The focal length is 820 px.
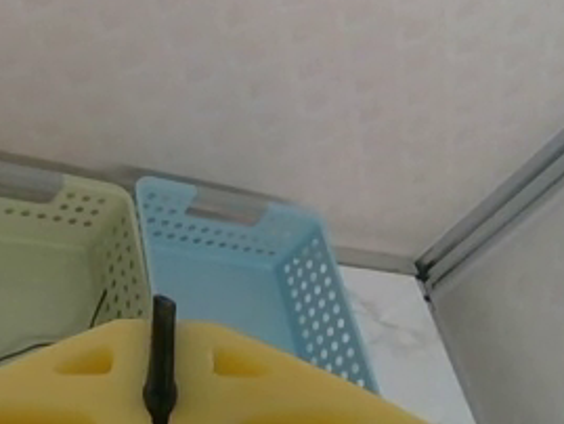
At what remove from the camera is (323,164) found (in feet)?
2.80

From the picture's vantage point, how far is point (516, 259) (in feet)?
3.25

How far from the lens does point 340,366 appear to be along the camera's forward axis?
2.528ft

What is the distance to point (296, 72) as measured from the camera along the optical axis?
0.73 metres

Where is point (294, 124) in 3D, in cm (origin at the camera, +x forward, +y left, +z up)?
(78.7, -1.1, 8.3)

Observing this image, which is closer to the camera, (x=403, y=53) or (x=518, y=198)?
(x=403, y=53)

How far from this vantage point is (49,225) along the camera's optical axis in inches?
28.06

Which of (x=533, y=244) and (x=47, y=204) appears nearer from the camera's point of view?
(x=47, y=204)

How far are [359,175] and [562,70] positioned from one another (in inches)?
8.72

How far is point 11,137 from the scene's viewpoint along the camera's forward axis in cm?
69.9

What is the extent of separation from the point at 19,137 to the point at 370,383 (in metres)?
0.37

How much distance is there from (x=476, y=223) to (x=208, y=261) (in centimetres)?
35.0

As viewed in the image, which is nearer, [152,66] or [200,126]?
[152,66]

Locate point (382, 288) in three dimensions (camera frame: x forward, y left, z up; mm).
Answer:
(969, -110, -84)

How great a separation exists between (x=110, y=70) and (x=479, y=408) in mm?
564

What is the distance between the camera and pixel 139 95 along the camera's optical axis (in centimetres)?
69.7

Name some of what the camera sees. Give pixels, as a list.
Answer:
- black cable [160,347]

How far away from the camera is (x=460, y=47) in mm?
754
